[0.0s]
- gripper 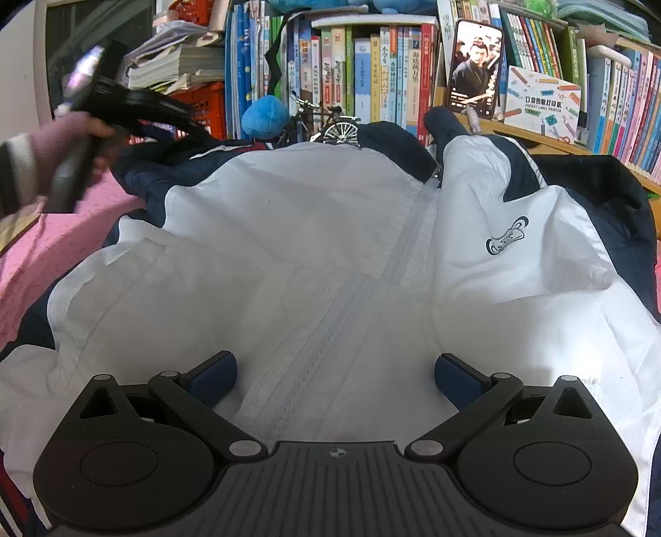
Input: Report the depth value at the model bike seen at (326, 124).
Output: 45.1 centimeters
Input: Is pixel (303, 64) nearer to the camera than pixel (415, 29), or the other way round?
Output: pixel (415, 29)
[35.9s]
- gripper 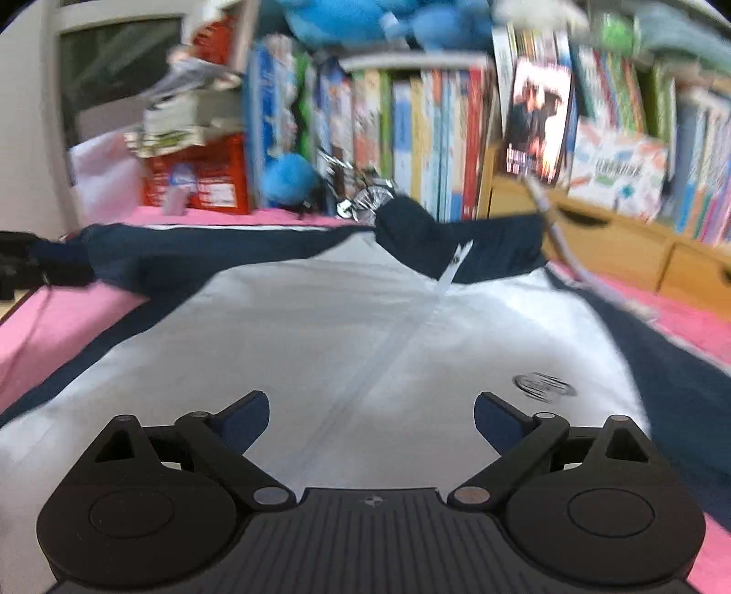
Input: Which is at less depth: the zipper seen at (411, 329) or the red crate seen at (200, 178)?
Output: the zipper
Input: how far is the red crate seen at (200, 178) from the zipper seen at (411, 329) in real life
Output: 49.7 centimeters
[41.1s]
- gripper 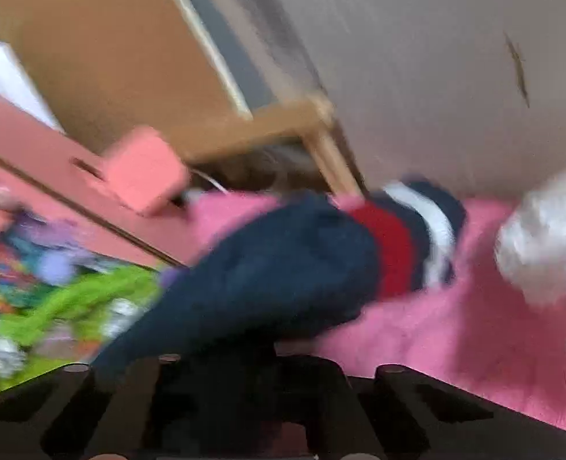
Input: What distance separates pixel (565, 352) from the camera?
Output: 11.4 centimeters
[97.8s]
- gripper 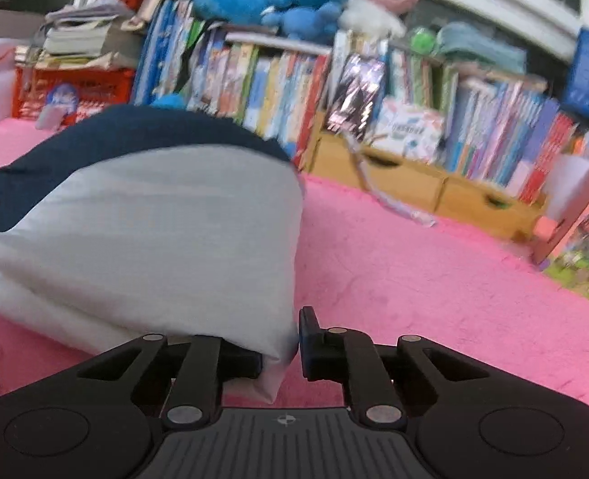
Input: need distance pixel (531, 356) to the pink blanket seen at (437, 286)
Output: 12.0 centimeters
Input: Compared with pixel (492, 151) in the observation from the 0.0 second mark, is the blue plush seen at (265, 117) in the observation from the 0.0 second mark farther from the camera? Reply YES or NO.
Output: YES
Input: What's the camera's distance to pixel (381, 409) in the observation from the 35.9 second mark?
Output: 19.7 centimeters
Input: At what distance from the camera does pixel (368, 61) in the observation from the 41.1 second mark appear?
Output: 19.7 centimeters
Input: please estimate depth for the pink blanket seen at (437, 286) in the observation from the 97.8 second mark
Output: 31.4 centimeters
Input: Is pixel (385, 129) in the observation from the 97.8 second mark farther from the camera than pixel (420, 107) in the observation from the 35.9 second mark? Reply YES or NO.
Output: YES
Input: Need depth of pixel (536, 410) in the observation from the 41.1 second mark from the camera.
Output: 10.6 centimeters
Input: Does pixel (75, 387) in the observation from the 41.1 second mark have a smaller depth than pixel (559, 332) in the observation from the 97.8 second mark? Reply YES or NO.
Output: YES
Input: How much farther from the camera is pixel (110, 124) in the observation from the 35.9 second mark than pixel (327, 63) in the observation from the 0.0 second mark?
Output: 8.1 centimeters
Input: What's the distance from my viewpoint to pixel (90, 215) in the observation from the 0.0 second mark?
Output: 32.1 centimeters
